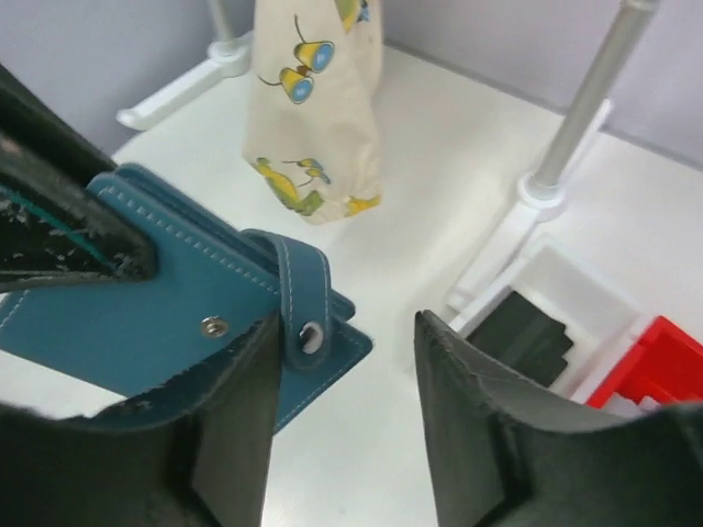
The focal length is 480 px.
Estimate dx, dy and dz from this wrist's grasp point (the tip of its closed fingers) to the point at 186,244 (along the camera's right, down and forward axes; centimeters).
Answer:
(-4.4, -2.3, -1.9)

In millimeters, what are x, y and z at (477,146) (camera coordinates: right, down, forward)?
(162, -151, 612)

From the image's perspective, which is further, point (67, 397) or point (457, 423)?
point (67, 397)

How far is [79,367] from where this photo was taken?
0.477 feet

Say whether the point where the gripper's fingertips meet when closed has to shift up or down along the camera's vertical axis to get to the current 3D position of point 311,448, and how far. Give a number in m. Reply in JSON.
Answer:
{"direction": "down", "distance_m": 0.153}

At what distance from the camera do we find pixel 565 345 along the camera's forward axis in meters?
0.46

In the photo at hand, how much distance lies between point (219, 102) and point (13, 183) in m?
0.60

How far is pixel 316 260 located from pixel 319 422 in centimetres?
33.6

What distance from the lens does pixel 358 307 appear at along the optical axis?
19.87 inches

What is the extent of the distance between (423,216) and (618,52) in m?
0.25

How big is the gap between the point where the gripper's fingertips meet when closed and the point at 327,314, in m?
0.006

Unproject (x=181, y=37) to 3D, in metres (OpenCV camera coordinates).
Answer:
(-0.242, -0.321, 0.674)

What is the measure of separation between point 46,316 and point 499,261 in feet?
1.46

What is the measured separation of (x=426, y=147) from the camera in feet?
2.01

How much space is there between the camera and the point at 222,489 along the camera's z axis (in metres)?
0.08

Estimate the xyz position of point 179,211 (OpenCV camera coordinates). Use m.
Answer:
(-0.048, -0.014, 0.132)

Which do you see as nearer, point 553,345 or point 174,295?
point 174,295

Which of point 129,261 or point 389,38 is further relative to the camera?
point 389,38

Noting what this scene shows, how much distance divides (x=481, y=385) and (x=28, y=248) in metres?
0.11

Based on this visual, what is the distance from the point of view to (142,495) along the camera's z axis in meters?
0.06

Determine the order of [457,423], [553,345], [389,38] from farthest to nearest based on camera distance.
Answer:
[389,38] → [553,345] → [457,423]

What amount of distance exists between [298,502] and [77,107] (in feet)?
1.76

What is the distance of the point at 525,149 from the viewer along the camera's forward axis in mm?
606

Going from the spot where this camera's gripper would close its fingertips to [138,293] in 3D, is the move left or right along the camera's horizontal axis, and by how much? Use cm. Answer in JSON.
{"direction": "left", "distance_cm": 6.0}

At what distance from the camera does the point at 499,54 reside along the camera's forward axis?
0.65m

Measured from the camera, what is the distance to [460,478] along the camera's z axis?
86 millimetres

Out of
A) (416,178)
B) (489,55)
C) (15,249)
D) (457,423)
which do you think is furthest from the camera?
(489,55)
